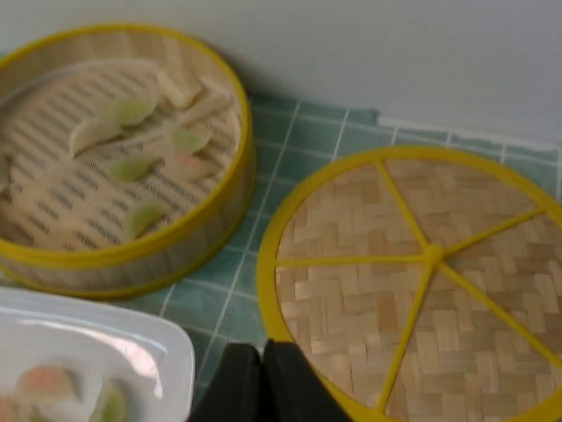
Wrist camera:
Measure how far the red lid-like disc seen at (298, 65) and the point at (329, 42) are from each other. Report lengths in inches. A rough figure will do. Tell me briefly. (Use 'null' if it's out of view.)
null

Locate the flat woven disc and estimate the distance from the camera (inches). (Use 'null' if it's out of view.)
(338, 228), 20 in

